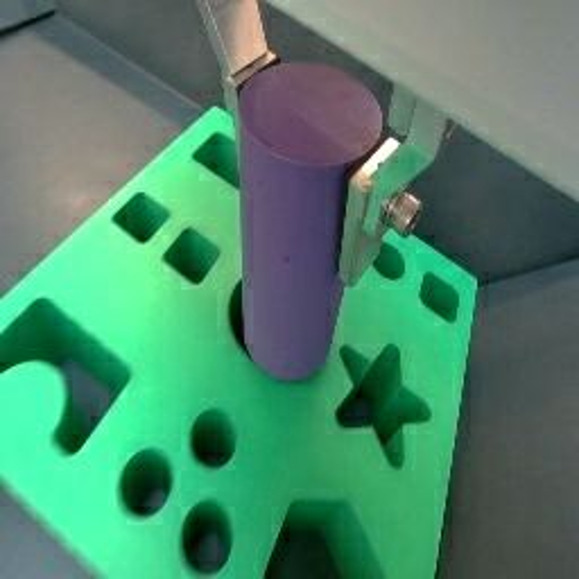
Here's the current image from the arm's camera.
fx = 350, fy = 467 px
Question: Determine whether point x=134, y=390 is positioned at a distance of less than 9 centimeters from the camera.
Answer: No.

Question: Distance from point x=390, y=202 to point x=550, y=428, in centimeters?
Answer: I'd say 18.8 centimeters.

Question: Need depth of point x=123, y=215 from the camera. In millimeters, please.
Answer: It's roughly 228 millimeters from the lens.

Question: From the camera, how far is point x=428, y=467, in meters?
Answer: I'd estimate 0.182 meters.

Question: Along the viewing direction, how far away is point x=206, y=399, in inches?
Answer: Its depth is about 6.9 inches.

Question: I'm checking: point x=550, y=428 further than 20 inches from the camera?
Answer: No.

